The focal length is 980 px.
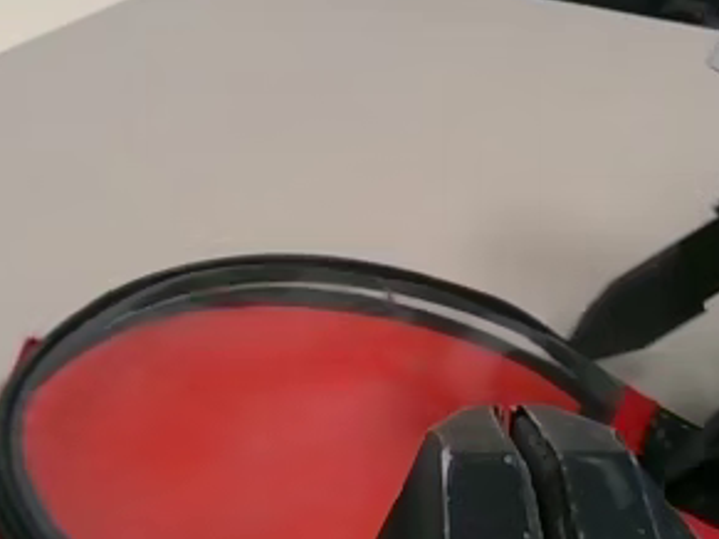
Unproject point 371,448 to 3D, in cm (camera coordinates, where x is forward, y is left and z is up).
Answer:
(25.3, -0.3, -4.7)

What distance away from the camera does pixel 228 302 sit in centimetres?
28.9

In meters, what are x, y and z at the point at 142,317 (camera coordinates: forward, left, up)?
(0.274, 0.060, -0.014)

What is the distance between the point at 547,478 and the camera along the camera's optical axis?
0.244ft

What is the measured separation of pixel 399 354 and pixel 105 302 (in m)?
0.084

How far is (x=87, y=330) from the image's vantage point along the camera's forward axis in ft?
0.863

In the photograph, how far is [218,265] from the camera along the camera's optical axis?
0.294m

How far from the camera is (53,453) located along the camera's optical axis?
236 millimetres

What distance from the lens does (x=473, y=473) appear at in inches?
2.94

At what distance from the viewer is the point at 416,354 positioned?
0.943ft

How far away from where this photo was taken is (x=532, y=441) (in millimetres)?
81

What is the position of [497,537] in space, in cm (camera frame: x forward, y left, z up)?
(6.8, -1.0, -1.9)

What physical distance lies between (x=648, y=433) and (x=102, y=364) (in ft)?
0.480

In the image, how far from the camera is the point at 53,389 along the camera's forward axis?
0.250 meters
